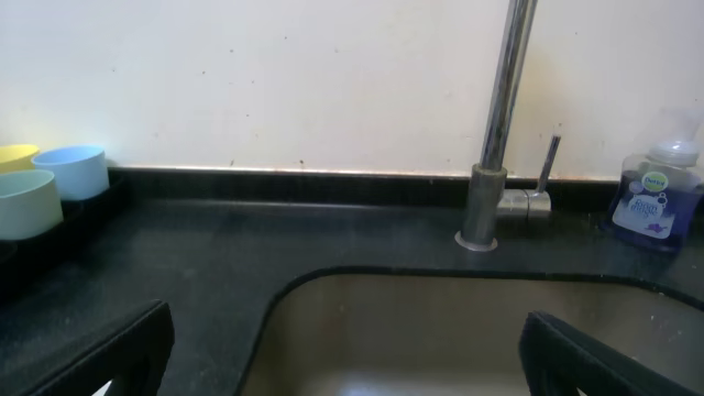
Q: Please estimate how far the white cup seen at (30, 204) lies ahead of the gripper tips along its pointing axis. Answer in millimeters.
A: 236 millimeters
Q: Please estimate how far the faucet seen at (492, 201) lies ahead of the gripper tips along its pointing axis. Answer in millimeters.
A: 271 millimeters
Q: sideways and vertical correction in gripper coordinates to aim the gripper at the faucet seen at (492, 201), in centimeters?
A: Right 14.8 centimeters and down 11.0 centimeters
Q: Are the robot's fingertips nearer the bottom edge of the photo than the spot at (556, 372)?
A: No
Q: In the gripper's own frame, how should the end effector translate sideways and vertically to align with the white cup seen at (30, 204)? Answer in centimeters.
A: Left 32.6 centimeters and down 9.9 centimeters
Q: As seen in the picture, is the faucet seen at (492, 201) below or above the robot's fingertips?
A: Above
